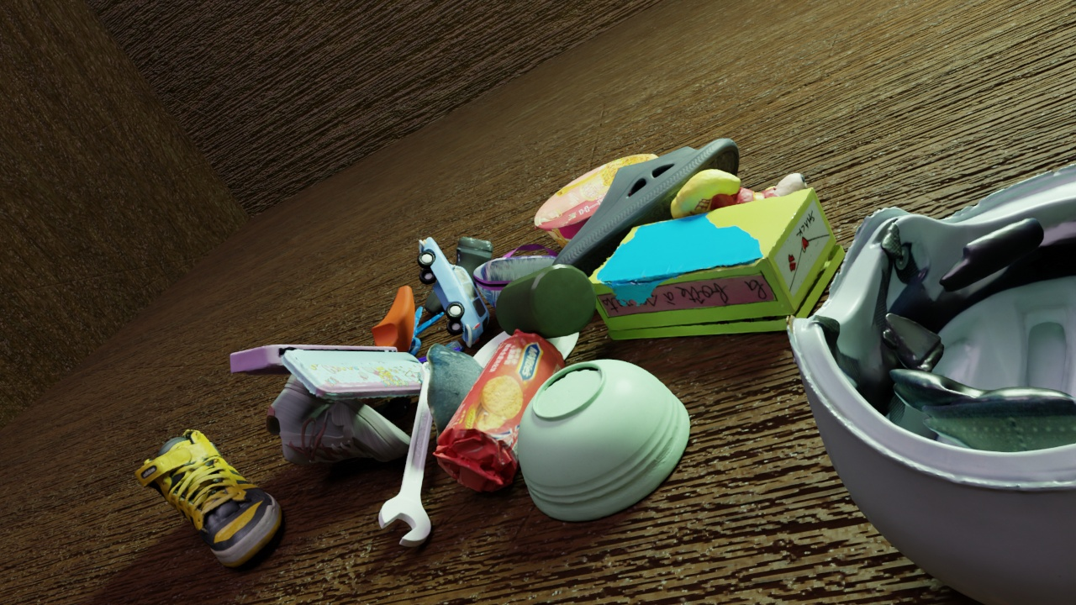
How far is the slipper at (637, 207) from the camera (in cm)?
90.7
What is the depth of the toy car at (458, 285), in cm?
100.0
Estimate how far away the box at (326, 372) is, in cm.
86.5
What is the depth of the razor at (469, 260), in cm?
116.3
